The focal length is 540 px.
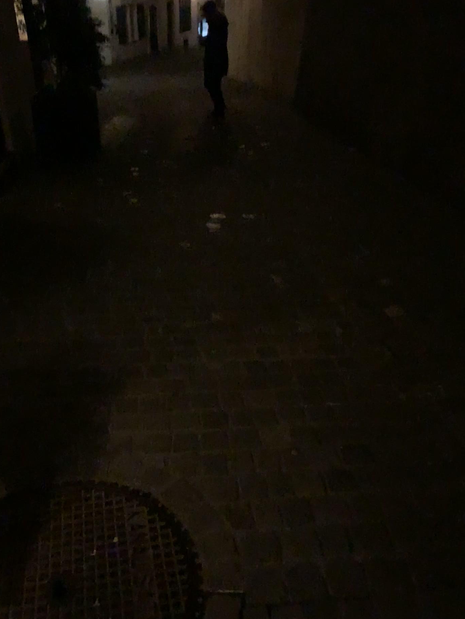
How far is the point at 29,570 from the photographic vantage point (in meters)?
1.44

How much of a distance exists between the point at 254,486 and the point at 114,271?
174 centimetres

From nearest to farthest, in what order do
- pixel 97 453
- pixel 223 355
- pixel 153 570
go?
pixel 153 570 → pixel 97 453 → pixel 223 355

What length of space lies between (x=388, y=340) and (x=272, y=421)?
2.73 feet

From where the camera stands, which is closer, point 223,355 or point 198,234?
point 223,355

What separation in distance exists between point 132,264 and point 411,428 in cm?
187

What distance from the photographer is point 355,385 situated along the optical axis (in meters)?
2.21

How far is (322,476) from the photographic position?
176 centimetres

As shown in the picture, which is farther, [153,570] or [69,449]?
[69,449]

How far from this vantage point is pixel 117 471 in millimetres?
1749

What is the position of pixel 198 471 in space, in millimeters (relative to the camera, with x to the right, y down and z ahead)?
(-111, 528, 1763)

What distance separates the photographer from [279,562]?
4.87ft

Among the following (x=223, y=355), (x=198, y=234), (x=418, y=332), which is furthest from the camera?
(x=198, y=234)

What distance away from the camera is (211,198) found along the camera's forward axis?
4.39 metres

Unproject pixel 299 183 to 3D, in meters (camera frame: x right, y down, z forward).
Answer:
(0.59, -1.11, 4.72)

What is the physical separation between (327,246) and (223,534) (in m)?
2.37

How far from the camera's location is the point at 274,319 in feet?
8.73

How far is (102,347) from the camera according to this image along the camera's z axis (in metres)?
2.37

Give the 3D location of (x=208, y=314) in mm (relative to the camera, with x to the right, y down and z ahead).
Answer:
(-119, 26, 2678)

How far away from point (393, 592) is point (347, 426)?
0.65 metres

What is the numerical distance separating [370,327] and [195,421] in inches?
42.6

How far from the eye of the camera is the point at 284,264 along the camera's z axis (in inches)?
129
